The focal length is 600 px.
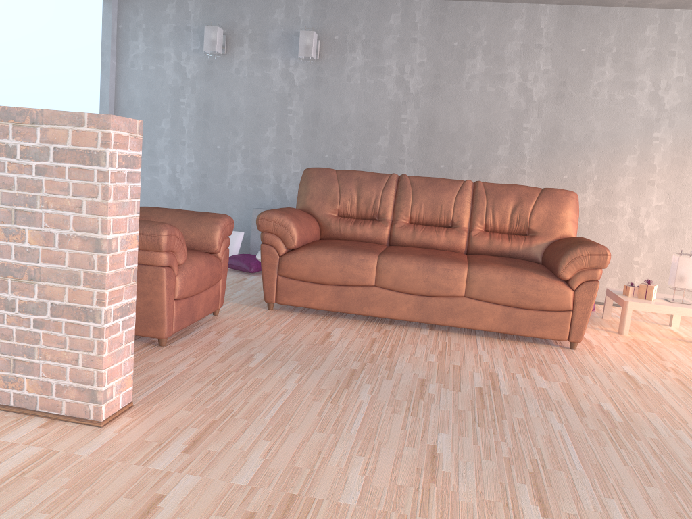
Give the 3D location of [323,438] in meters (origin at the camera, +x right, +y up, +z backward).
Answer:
(-0.08, -0.64, -2.13)

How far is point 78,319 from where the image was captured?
2031 mm

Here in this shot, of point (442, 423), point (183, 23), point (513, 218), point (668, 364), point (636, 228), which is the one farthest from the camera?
point (183, 23)

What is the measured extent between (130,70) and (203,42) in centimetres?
78

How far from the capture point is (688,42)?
484cm

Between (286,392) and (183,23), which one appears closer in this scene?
(286,392)

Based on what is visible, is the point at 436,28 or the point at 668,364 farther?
the point at 436,28

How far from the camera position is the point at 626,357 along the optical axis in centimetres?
356

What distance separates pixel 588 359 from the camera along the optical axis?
136 inches

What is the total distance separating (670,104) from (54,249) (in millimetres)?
4825

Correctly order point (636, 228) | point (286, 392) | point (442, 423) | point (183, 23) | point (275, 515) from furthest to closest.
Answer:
point (183, 23) → point (636, 228) → point (286, 392) → point (442, 423) → point (275, 515)

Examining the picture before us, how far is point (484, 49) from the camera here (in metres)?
5.13

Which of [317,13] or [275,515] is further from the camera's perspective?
[317,13]

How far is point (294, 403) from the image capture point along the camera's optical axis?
2.42 meters

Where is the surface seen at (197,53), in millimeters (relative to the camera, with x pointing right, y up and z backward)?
(-1383, 1925, -5588)

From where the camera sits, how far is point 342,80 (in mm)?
5383

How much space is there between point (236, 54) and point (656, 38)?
3.60m

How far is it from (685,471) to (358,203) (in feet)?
9.28

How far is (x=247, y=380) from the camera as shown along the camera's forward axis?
104 inches

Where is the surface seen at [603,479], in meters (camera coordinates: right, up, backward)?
(0.86, -0.74, -2.01)

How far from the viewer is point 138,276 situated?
2.89 m

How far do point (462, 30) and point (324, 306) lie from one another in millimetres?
2847

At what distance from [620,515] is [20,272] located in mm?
2079
